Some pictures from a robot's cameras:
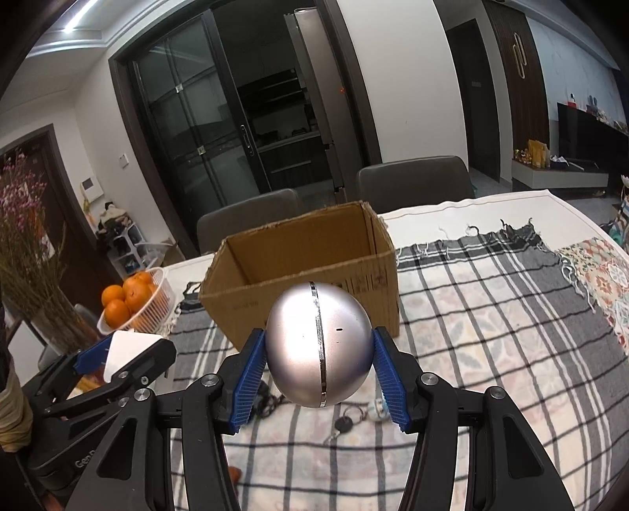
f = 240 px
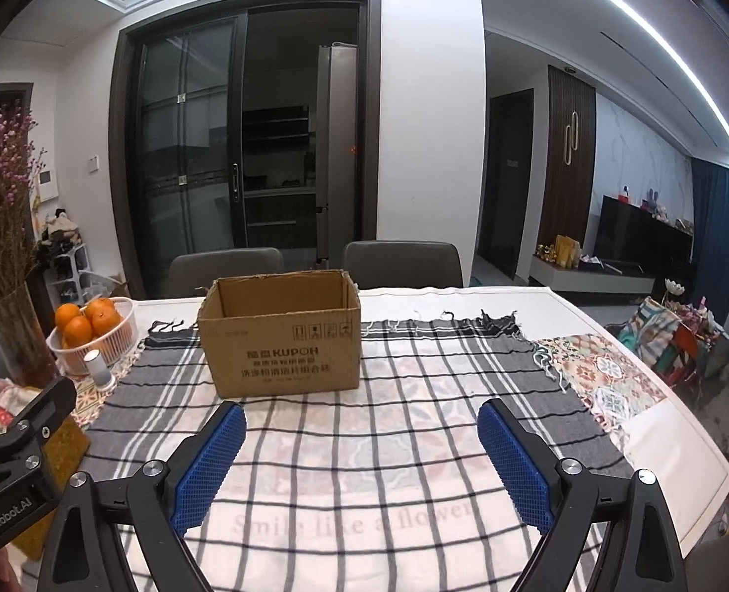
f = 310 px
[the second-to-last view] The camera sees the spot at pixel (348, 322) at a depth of 11 centimetres.
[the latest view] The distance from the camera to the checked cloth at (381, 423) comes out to 41 centimetres.
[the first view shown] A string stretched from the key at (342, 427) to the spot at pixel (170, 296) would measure 52 centimetres.
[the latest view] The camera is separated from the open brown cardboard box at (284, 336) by 41 centimetres.
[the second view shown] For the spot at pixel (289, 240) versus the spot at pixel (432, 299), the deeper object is the spot at pixel (289, 240).
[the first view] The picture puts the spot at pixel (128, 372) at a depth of 9 centimetres.
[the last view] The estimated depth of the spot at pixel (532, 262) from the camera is 264 centimetres.
